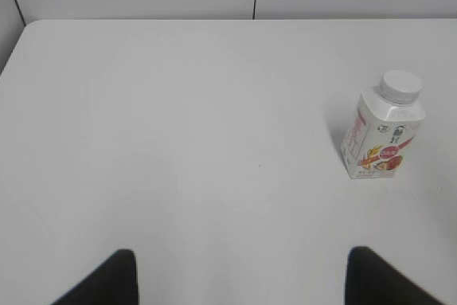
Input: What's the end-to-end length of the bottle, in millimetres?
Output: 125 millimeters
Input: How far back from the lens is the bottle, in millimetres?
Output: 410 millimeters
